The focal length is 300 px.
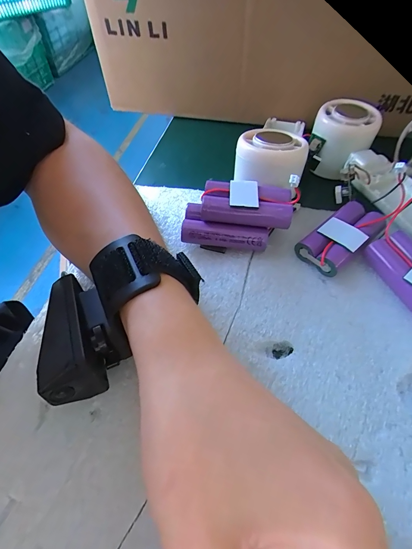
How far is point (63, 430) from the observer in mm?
161

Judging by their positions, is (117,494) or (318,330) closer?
(117,494)

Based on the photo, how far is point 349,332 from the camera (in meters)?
0.194

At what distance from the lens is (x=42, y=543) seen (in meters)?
0.134

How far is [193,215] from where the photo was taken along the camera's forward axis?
229mm

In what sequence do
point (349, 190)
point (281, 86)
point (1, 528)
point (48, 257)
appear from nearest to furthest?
1. point (1, 528)
2. point (349, 190)
3. point (281, 86)
4. point (48, 257)

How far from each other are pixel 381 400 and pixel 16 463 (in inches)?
7.87

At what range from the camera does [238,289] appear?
211 mm

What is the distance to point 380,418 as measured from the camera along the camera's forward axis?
164 mm

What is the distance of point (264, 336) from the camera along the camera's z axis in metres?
0.193

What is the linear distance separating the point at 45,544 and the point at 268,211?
0.722 feet

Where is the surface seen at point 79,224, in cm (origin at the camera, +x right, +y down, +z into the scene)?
(-7.8, -3.1, 18.3)

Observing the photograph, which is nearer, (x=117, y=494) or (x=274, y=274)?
(x=117, y=494)

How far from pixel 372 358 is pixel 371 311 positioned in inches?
1.33

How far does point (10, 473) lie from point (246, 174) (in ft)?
0.787

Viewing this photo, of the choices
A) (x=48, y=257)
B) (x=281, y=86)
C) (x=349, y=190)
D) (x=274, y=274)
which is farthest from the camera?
(x=48, y=257)

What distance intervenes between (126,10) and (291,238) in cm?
28.4

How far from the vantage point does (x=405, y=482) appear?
0.478ft

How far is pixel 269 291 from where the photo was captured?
21.2cm

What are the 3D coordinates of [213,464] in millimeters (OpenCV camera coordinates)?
(2, 58, 91)

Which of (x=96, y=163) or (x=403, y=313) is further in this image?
(x=96, y=163)

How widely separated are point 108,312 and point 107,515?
0.096 meters

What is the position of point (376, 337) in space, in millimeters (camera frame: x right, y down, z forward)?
(111, 41, 192)
